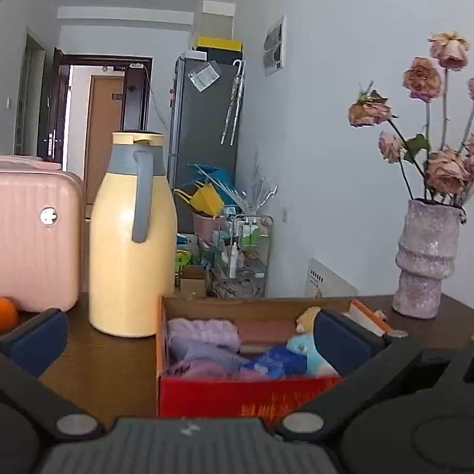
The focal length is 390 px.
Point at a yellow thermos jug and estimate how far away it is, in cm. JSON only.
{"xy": [135, 214], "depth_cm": 51.9}
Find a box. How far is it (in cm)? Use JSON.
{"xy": [273, 399], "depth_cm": 37.1}
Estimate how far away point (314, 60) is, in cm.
177.1
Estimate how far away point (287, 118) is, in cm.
214.4
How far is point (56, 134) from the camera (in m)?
4.302
